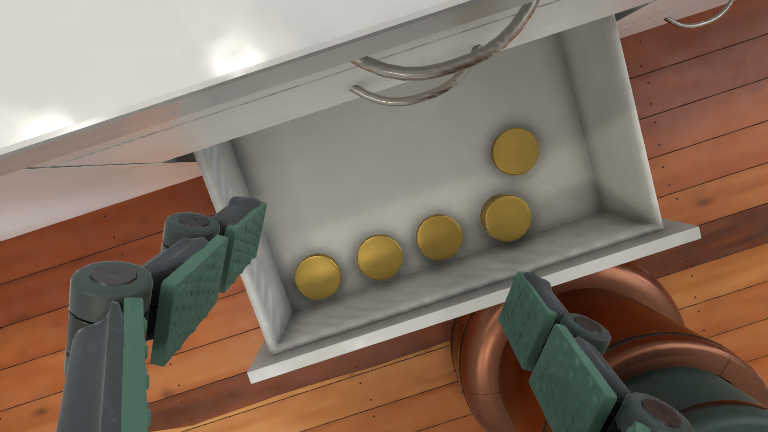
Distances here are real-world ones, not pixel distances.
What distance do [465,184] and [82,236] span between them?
944mm

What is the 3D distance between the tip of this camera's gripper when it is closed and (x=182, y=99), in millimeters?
108

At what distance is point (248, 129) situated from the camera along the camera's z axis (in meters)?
0.482

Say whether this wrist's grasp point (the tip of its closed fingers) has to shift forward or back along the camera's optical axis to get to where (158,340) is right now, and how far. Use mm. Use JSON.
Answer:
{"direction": "back", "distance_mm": 61}

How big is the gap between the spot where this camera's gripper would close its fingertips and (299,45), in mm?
96

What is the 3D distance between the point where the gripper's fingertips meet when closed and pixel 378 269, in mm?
535

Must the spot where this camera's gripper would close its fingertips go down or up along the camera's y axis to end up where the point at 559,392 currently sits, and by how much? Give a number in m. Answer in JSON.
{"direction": "down", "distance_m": 0.029}

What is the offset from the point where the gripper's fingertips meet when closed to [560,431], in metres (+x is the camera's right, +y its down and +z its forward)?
(0.049, 0.037, -0.044)

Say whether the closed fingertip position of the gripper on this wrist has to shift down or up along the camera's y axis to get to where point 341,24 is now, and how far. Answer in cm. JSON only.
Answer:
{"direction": "up", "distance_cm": 9.8}

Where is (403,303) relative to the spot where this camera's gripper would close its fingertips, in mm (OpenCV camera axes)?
(25, 95, 429)

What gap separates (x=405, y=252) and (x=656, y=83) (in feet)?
2.687

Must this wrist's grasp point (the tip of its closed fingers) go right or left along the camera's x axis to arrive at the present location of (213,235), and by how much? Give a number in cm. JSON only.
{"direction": "left", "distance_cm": 5.4}

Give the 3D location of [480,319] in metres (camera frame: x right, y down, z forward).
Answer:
(0.210, 0.225, 0.957)

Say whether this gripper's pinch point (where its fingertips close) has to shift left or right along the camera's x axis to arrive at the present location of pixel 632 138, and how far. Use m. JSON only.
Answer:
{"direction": "right", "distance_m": 0.323}

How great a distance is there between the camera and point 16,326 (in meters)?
1.095

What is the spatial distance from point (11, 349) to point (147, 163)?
985 mm

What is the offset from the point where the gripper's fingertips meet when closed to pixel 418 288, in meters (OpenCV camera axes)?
(0.049, 0.081, 0.469)

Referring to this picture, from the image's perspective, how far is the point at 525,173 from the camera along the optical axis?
0.703m

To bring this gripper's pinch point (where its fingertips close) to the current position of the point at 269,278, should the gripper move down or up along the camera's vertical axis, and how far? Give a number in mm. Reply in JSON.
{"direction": "down", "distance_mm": 70}

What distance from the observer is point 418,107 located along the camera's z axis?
0.682 meters
